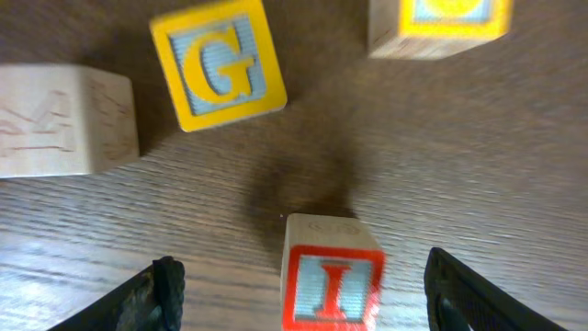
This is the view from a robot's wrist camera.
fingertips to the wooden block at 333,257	Right 0.013 m / up 0.007 m / back 0.001 m
